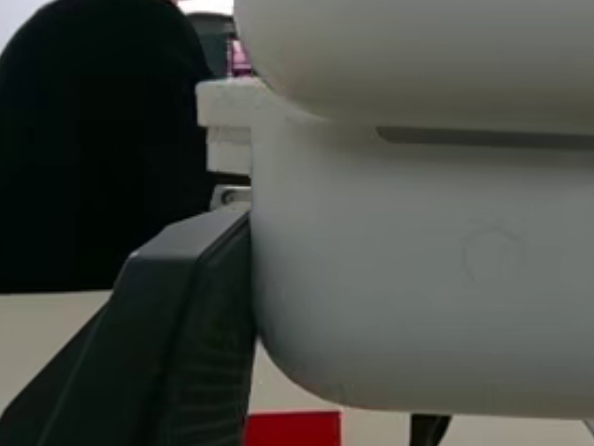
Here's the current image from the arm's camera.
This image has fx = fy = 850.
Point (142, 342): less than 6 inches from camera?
yes

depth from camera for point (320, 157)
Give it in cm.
8.6

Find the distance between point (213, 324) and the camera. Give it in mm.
80

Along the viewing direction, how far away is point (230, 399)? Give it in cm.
8.5

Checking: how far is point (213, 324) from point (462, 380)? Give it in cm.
2.6

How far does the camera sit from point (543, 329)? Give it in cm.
8.4

